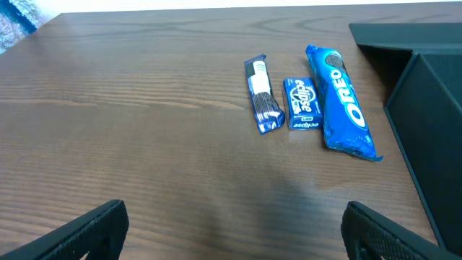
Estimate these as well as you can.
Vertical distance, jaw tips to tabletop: 0.125 m.
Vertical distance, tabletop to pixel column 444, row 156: 0.043 m.
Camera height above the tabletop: 0.219 m.
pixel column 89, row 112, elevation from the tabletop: 0.000 m.
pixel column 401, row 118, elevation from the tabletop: 0.016 m.
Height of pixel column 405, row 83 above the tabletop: 0.044 m.
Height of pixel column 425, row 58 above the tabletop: 0.077 m.
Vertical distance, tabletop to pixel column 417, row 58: 0.073 m.
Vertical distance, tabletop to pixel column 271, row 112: 0.023 m.
